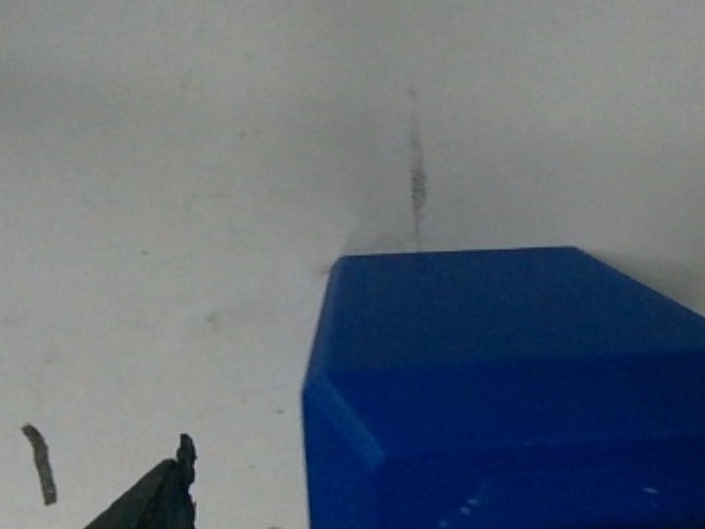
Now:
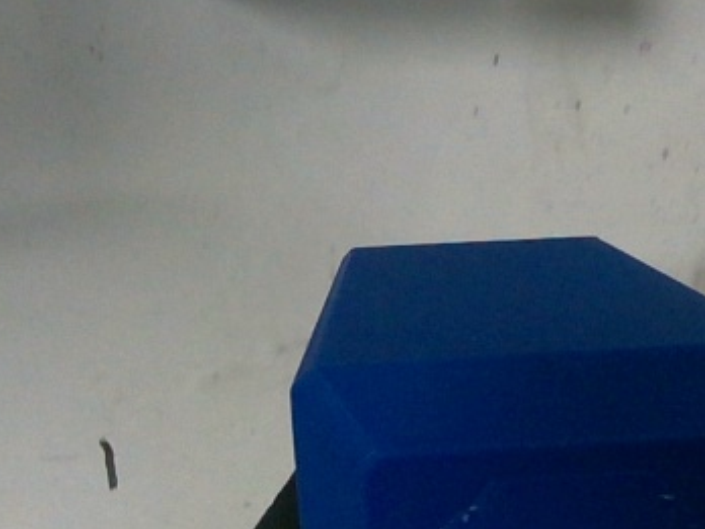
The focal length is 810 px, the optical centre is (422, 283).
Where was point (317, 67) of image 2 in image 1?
out of view
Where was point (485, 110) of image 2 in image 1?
out of view
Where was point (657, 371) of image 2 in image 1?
on the gripper
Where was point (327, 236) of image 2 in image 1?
[411, 60]
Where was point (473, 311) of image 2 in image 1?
on the gripper
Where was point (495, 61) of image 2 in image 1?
out of view
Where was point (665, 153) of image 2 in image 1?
out of view
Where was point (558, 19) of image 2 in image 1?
out of view
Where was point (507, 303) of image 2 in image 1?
on the gripper
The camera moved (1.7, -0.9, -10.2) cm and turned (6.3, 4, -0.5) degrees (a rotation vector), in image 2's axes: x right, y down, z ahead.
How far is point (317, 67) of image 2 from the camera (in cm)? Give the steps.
Match in image 1: out of view, so can't triangulate
Depth: about 23.8 cm
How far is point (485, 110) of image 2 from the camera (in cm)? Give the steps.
Match in image 1: out of view, so can't triangulate
Depth: about 24.8 cm
